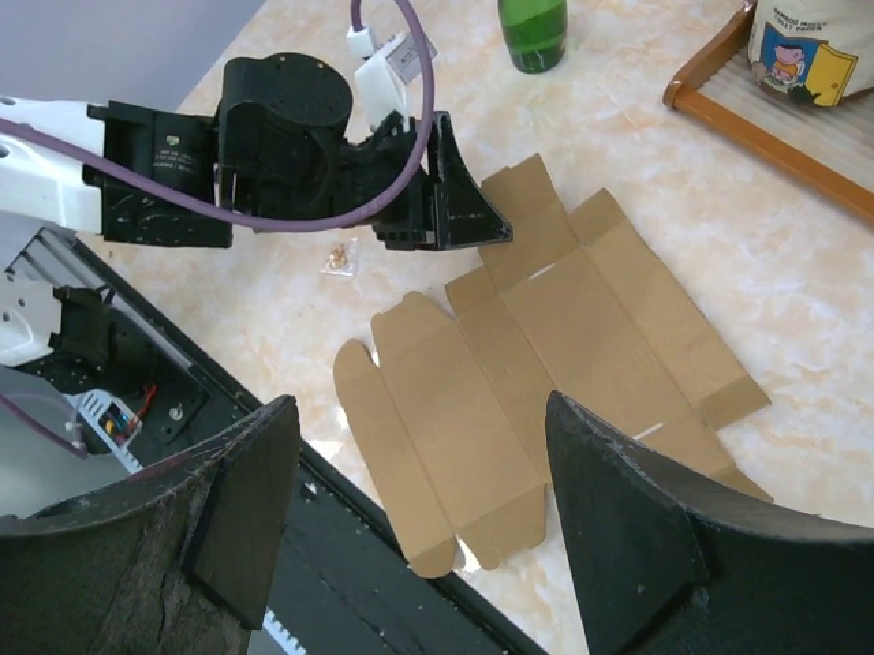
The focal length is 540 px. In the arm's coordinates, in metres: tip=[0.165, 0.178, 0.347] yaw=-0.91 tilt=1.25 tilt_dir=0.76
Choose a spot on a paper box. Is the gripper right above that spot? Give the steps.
Paper box: pixel (571, 307)
Going straight down, the gripper lands at: (536, 492)
Error right in the picture: about 0.043 m
Error up in the picture: about 0.164 m
Picture right, in the arm's axes = (cos(yaw), sin(yaw)) = (cos(-0.91), sin(-0.91)) = (0.614, -0.790)
Picture up, in the arm's axes = (-sin(yaw), cos(yaw)) = (0.790, 0.614)
Move = error right * picture right + error up * picture up = 0.043 * (0.614, -0.790) + 0.164 * (0.790, 0.614) = (0.156, 0.067) m
New position = tip + move = (0.165, 0.178) + (0.156, 0.067) = (0.321, 0.245) m
Length of the move = sqrt(0.156^2 + 0.067^2) = 0.170 m
Lined up (within 0.02 m)? 0.170 >= 0.02, so no
